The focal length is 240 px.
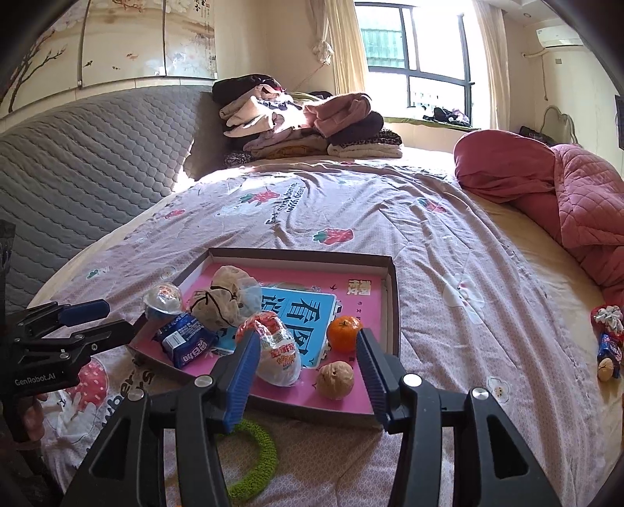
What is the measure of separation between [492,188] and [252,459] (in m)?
0.835

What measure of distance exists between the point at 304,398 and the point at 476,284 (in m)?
0.290

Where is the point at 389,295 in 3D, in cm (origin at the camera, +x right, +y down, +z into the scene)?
(9.9, 2.8, 28.6)

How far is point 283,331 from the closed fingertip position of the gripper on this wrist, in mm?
81

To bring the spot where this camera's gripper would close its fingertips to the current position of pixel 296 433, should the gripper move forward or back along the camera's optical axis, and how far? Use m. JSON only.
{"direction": "forward", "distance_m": 0.039}

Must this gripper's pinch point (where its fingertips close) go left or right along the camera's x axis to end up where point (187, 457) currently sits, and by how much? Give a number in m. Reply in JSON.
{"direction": "left", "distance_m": 0.033}

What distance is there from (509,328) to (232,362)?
30.7 centimetres

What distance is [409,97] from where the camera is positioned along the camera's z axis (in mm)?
2392

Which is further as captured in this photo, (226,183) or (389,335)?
(226,183)

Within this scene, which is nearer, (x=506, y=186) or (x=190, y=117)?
(x=506, y=186)

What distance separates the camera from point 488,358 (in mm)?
191

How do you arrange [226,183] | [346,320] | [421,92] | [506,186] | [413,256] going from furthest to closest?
[421,92] > [226,183] > [506,186] > [413,256] > [346,320]

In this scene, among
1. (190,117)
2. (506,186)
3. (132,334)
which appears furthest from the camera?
(190,117)

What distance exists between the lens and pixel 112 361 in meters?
0.227

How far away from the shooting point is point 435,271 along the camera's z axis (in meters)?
0.321

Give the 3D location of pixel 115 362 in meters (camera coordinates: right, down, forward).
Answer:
(-0.261, 0.121, 0.225)

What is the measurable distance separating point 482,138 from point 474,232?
0.435 meters

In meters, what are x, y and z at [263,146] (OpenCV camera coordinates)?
(-0.260, -0.713, 1.199)

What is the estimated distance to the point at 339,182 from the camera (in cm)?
68.3

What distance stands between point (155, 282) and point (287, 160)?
95.1 cm

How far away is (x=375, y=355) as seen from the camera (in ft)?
0.308

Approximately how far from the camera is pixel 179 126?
0.896 meters

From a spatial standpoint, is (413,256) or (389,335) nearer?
(389,335)

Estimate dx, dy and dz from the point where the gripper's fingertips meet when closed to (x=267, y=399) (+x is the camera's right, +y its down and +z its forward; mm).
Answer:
(-33, 62, 36)

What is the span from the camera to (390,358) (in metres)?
0.092

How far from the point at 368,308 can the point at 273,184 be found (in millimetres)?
566

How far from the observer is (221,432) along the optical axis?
0.202 ft
